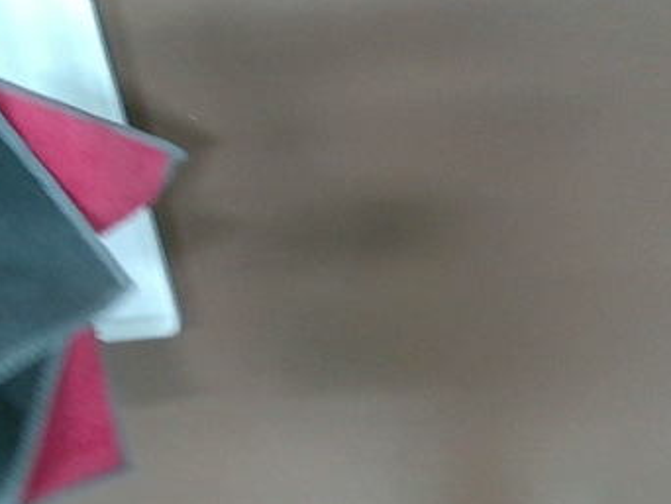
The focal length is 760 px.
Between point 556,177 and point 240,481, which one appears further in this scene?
point 240,481

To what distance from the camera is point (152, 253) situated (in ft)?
1.549

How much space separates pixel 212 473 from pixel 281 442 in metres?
0.062

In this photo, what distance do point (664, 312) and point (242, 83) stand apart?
0.304 meters

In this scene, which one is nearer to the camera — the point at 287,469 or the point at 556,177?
the point at 556,177

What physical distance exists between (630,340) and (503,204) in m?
0.136

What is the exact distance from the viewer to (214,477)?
0.566 m

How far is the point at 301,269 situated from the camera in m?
0.482

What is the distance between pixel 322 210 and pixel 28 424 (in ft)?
0.665

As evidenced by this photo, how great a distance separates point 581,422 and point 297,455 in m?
0.207

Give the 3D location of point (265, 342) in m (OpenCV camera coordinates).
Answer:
(-0.046, 0.061, 0.508)

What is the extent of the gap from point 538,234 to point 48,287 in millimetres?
284

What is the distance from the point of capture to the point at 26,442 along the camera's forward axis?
35.9 centimetres

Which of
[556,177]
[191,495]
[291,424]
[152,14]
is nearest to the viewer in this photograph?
[152,14]

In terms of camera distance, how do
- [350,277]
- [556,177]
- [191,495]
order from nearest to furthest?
[556,177], [350,277], [191,495]

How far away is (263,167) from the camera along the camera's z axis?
0.451m

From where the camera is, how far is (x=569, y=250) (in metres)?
0.470

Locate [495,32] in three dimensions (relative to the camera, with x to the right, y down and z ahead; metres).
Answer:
(0.086, -0.118, 0.411)

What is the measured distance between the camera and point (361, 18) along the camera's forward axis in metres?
0.411

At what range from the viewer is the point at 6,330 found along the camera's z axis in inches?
12.40

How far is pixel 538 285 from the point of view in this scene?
0.482 meters

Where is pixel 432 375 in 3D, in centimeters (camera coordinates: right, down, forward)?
(6.7, 8.5, 51.7)

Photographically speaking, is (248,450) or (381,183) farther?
(248,450)
